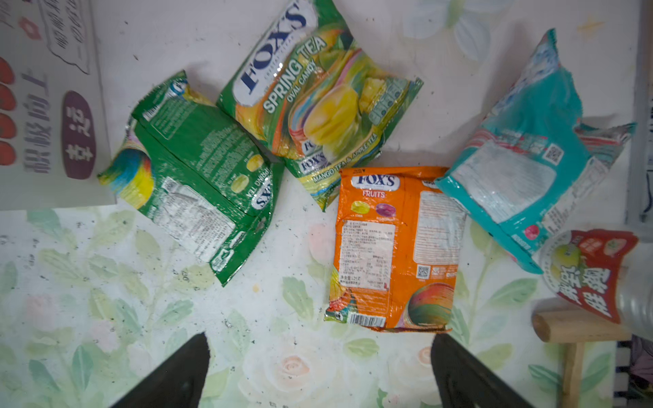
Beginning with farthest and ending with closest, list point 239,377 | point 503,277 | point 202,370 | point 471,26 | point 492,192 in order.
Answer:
1. point 239,377
2. point 503,277
3. point 471,26
4. point 492,192
5. point 202,370

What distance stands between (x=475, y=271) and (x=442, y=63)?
19.6 cm

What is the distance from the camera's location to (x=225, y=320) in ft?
0.835

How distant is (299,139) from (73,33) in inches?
8.42

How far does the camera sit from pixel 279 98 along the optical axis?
0.640 feet

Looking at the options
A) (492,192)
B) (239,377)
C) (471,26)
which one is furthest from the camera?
(239,377)

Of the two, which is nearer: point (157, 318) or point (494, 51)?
point (494, 51)

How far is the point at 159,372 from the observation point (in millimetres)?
71

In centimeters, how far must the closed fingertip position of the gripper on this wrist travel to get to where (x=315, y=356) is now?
19.0

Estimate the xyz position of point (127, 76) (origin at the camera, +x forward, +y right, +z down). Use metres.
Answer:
(0.228, -0.193, -0.127)

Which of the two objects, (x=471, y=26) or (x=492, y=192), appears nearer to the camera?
(x=492, y=192)

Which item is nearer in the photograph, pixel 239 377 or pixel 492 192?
pixel 492 192

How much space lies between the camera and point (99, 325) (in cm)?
26.1

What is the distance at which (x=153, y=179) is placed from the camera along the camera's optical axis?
0.206 metres

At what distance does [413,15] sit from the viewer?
21.3cm

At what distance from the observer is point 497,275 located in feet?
0.786

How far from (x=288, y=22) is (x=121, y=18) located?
17.4 centimetres

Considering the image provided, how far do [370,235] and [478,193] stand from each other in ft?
0.309

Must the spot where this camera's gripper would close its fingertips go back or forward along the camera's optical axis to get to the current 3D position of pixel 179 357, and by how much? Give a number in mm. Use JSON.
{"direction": "back", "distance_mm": 18}

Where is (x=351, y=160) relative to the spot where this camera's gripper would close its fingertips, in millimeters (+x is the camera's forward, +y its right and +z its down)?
(110, 27, -95)

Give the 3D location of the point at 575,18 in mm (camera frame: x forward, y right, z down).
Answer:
(209, 233, -166)

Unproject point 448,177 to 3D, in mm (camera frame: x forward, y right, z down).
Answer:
(187, 105, -27)

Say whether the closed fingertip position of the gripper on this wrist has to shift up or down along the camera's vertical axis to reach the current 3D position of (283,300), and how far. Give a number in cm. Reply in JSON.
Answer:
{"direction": "down", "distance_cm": 3.8}

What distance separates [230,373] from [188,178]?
0.209 metres

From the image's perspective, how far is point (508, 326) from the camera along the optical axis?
9.70 inches

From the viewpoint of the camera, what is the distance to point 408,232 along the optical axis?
0.683ft
